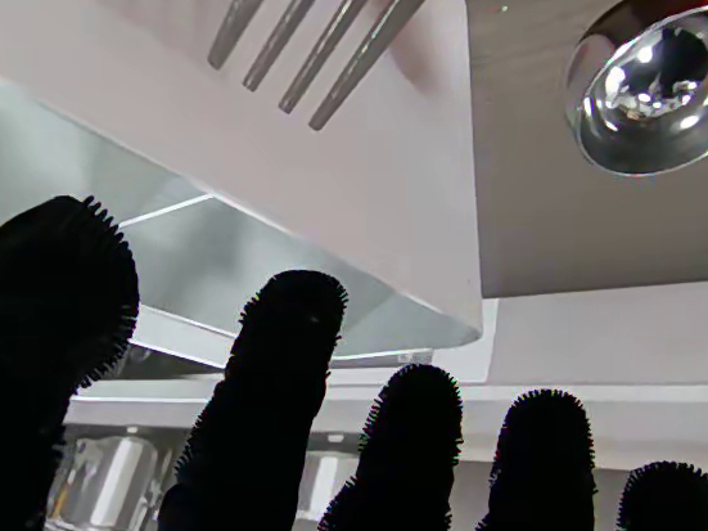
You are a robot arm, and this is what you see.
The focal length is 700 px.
[INFO] the point at column 572, row 99 range from camera: 11.9 cm
[INFO] measured distance the point at column 521, row 388 to the point at column 699, row 286: 10.9 cm
[INFO] the point at column 536, row 54 or the point at column 521, row 388 nearer camera: the point at column 536, row 54
[INFO] camera distance the point at column 699, row 286 minus the point at column 523, row 76: 16.1 cm
[INFO] the point at column 108, row 401 depth estimate: 61.3 cm
